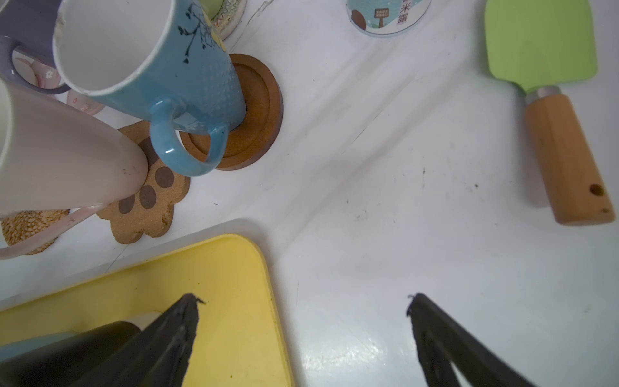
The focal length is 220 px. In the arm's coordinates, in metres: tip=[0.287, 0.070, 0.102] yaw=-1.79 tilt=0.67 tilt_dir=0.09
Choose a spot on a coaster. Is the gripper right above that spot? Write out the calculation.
Coaster: pixel (142, 214)
Spot straight below the gripper: (323, 265)
Error right in the picture ≈ -0.183 m
Error up in the picture ≈ 0.041 m
Picture right, in the arm's axes = (cos(yaw), sin(yaw)) = (cos(-1.79), sin(-1.79)) = (-0.217, -0.976)
Picture up, in the arm's axes = (-sin(yaw), cos(yaw)) = (0.976, -0.217)
Move = error right · picture right + error up · picture up = -0.183 · (-0.217, -0.976) + 0.041 · (0.976, -0.217) = (0.080, 0.170) m
Target = tip + move = (0.287, 0.070) + (0.080, 0.170) = (0.367, 0.240) m
Length of the move = √(0.080² + 0.170²) = 0.188 m
Lined up (within 0.02 m)? 0.188 ≥ 0.02, so no
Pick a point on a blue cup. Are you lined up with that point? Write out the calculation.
Blue cup: pixel (149, 63)
Spot straight below the gripper: (323, 265)
Error right in the picture ≈ -0.068 m
Error up in the picture ≈ 0.105 m
Picture right, in the arm's axes = (cos(yaw), sin(yaw)) = (cos(-1.79), sin(-1.79)) = (-0.217, -0.976)
Picture up, in the arm's axes = (-sin(yaw), cos(yaw)) = (0.976, -0.217)
Move = error right · picture right + error up · picture up = -0.068 · (-0.217, -0.976) + 0.105 · (0.976, -0.217) = (0.117, 0.044) m
Target = tip + move = (0.287, 0.070) + (0.117, 0.044) = (0.404, 0.114) m
Length of the move = √(0.117² + 0.044²) = 0.125 m
Lined up (within 0.02 m)? 0.125 ≥ 0.02, so no
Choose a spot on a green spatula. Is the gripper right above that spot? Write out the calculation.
Green spatula: pixel (540, 41)
Spot straight below the gripper: (323, 265)
Error right in the picture ≈ 0.169 m
Error up in the picture ≈ 0.160 m
Picture right, in the arm's axes = (cos(yaw), sin(yaw)) = (cos(-1.79), sin(-1.79)) = (-0.217, -0.976)
Picture up, in the arm's axes = (-sin(yaw), cos(yaw)) = (0.976, -0.217)
Move = error right · picture right + error up · picture up = 0.169 · (-0.217, -0.976) + 0.160 · (0.976, -0.217) = (0.119, -0.200) m
Target = tip + move = (0.287, 0.070) + (0.119, -0.200) = (0.406, -0.130) m
Length of the move = √(0.119² + (-0.200)²) = 0.233 m
Lined up (within 0.02 m)? 0.233 ≥ 0.02, so no
